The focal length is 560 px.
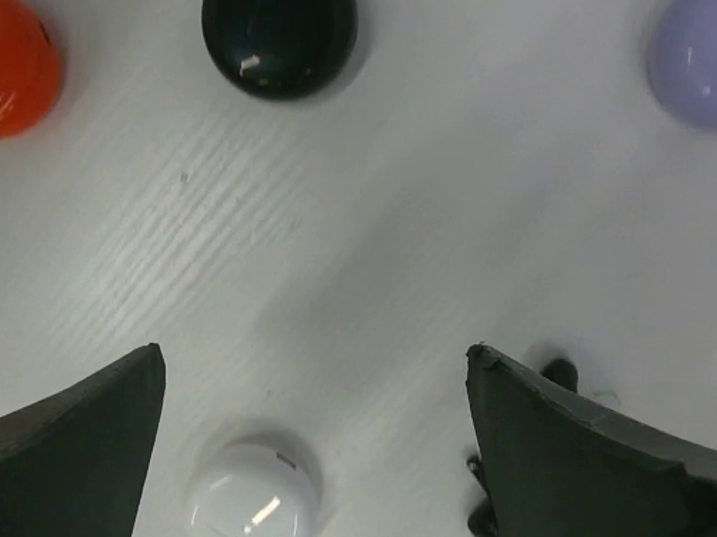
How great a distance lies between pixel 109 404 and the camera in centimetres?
10.6

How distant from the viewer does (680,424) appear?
199 millimetres

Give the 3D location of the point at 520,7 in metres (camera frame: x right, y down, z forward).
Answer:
(0.052, -0.083, 0.185)

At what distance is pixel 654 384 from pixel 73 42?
23.4 centimetres

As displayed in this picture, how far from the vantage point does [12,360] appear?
202mm

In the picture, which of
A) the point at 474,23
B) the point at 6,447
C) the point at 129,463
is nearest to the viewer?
the point at 6,447

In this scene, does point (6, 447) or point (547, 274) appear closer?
point (6, 447)

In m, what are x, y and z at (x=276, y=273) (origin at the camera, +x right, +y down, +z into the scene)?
(-0.029, 0.002, 0.196)

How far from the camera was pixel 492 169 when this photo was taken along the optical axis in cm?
19.1

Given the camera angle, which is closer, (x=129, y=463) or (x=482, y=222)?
(x=129, y=463)

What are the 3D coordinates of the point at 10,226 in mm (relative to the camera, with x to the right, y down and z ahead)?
(-128, -16, 196)

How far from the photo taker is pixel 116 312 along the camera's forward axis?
0.652 ft

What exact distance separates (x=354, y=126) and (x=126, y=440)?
0.404 ft

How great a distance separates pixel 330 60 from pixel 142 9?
0.230 feet

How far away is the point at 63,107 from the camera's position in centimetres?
19.1

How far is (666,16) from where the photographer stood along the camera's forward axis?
175 millimetres

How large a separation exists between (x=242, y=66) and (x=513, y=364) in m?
0.118

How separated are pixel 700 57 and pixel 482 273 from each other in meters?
0.088

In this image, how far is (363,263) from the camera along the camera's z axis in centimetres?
19.5

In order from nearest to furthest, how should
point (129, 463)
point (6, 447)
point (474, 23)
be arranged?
point (6, 447)
point (129, 463)
point (474, 23)

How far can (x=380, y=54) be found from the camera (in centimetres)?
18.7

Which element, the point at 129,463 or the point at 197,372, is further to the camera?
the point at 197,372

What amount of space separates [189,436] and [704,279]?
0.190 meters
